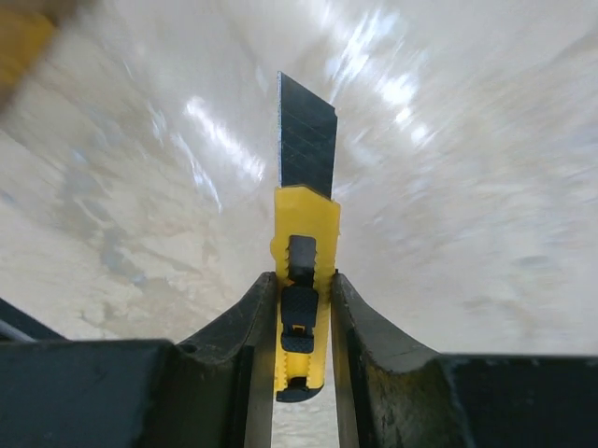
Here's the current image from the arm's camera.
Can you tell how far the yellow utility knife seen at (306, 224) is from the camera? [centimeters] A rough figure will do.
12

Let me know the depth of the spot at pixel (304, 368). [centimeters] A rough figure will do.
15

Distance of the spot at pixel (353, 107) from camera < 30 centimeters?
yes

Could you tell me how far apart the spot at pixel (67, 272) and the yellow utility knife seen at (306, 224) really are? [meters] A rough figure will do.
0.20

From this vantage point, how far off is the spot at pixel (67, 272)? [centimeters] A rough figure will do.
24

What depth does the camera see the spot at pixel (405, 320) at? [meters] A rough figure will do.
0.27

